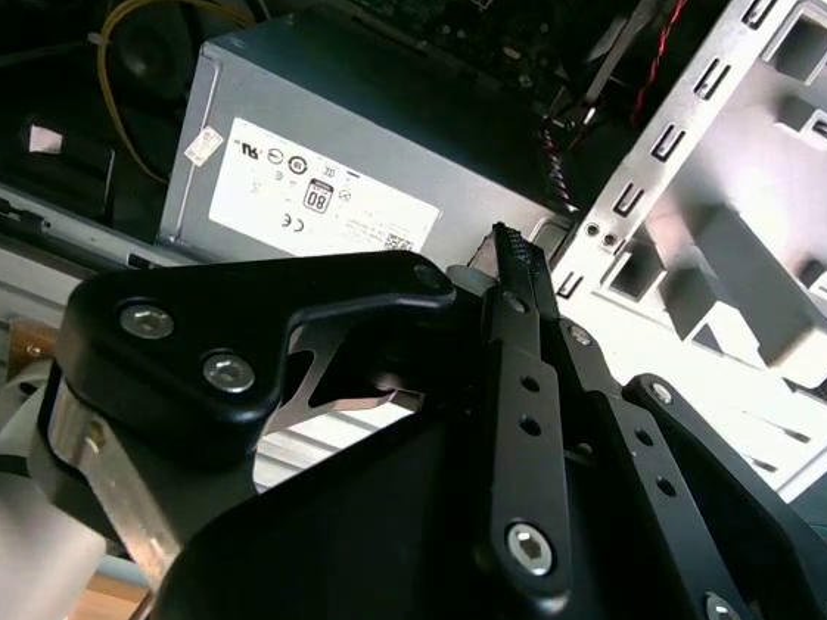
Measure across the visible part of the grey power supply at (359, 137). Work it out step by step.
True size ≈ 15.2 cm
Edge pixels: (181, 133), (535, 142)
Apparent size = √((535 - 181)² + (142 - 133)²) = 354 px
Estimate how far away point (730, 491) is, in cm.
9.7
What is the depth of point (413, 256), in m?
0.121
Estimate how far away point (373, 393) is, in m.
0.116
